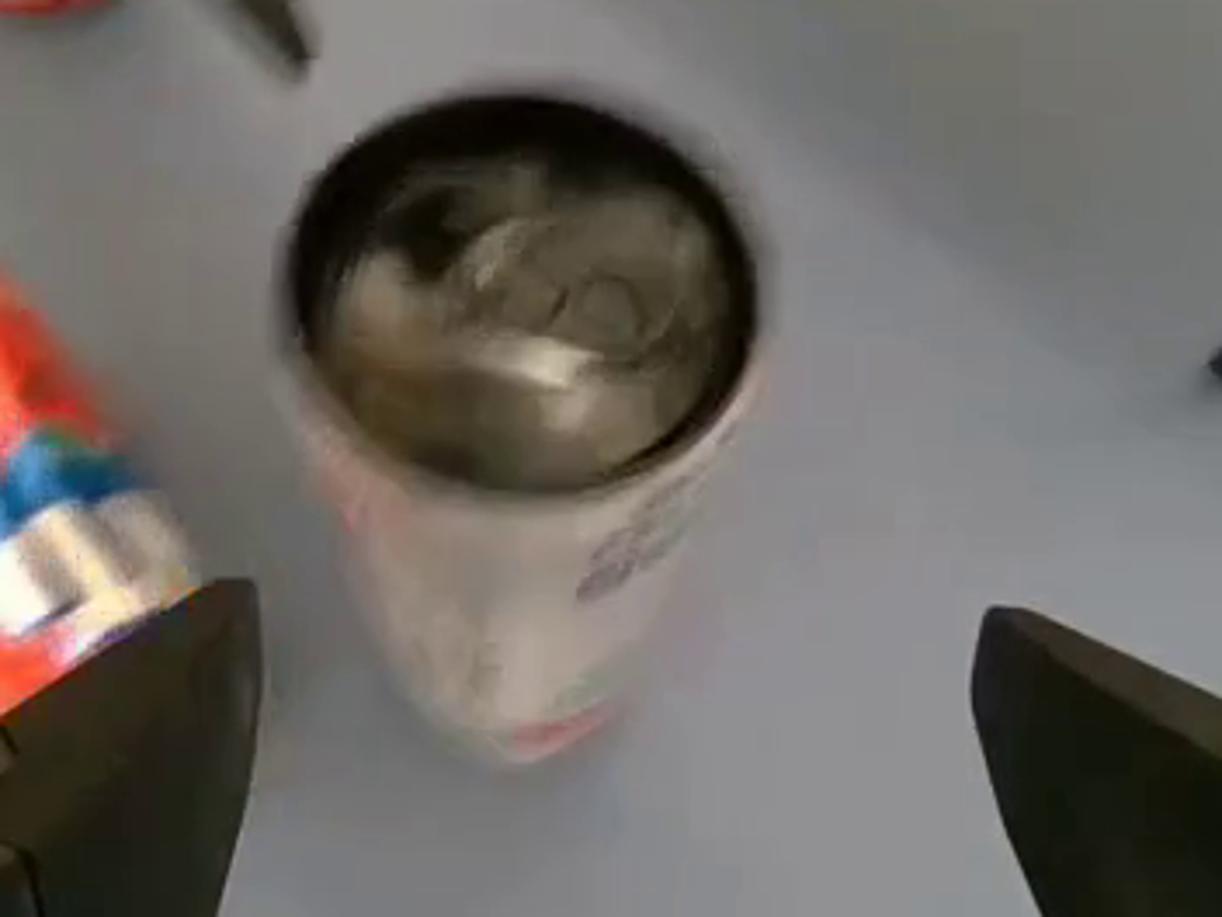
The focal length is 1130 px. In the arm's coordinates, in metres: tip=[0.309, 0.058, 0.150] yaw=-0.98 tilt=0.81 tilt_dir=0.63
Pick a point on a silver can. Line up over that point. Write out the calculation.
Silver can: pixel (525, 265)
Going straight down, the gripper lands at: (608, 852)
Offset right in the picture ≈ -0.011 m
Offset up in the picture ≈ 0.046 m
Picture right, in the arm's axes = (cos(yaw), sin(yaw)) = (cos(-0.98), sin(-0.98)) = (0.557, -0.830)
Picture up, in the arm's axes = (-sin(yaw), cos(yaw)) = (0.830, 0.557)
Move = offset right × picture right + offset up × picture up = -0.011 × (0.557, -0.830) + 0.046 × (0.830, 0.557) = (0.032, 0.035) m
New position = tip + move = (0.309, 0.058) + (0.032, 0.035) = (0.341, 0.093) m
Length of the move = √(0.032² + 0.035²) = 0.047 m
Lined up to begin with (within 0.02 m)? 0.047 ≥ 0.02, so no
